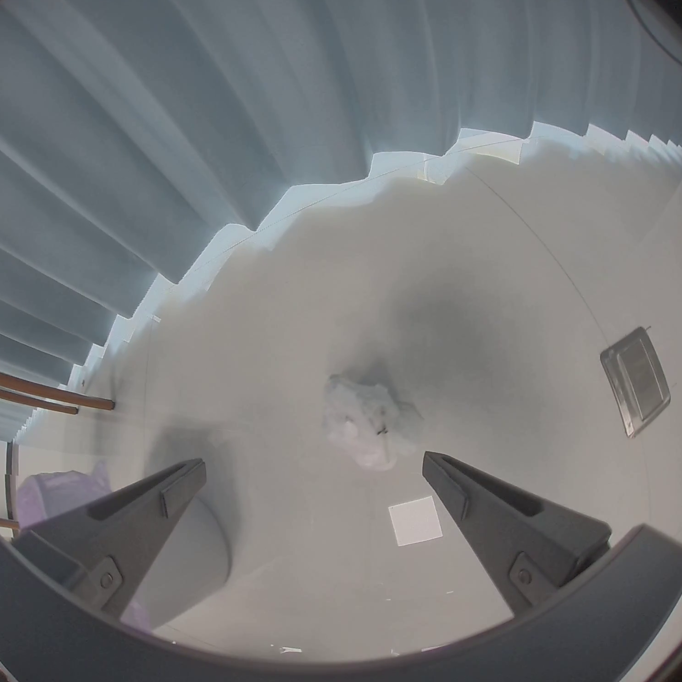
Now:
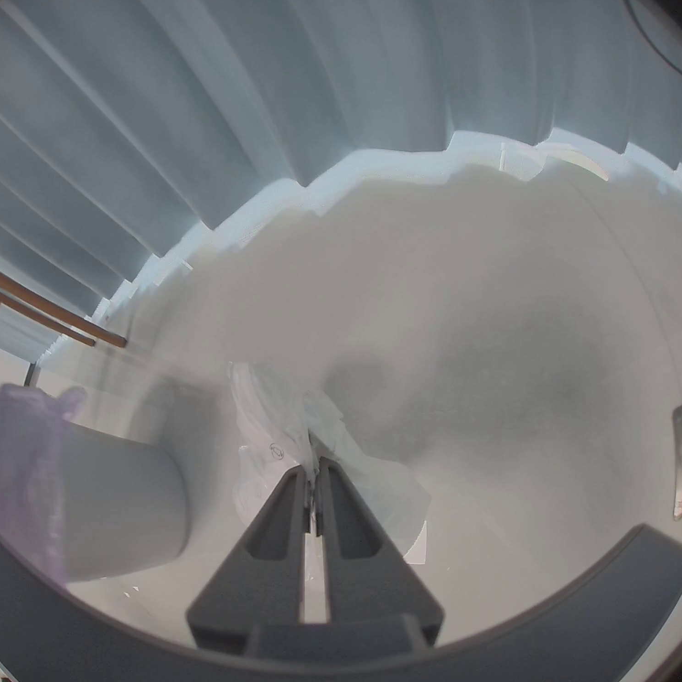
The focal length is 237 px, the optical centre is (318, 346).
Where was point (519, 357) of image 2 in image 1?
[456, 342]
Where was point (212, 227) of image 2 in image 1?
[176, 281]
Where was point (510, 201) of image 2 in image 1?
[430, 212]
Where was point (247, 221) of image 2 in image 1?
[205, 268]
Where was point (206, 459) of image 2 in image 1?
[228, 488]
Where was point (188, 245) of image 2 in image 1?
[153, 300]
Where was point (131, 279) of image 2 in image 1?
[101, 343]
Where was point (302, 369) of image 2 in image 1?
[291, 392]
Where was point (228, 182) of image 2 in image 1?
[180, 236]
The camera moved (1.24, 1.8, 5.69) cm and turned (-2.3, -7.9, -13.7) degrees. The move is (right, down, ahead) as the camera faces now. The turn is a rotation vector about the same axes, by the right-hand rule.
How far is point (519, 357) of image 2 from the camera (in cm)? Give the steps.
Match in image 1: (456, 342)
Lens distortion: too large to triangulate
Estimated depth ≈ 16.8 cm
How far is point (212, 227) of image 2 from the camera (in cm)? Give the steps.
Match in image 1: (176, 281)
Lens distortion: too large to triangulate
Estimated depth ≈ 43.2 cm
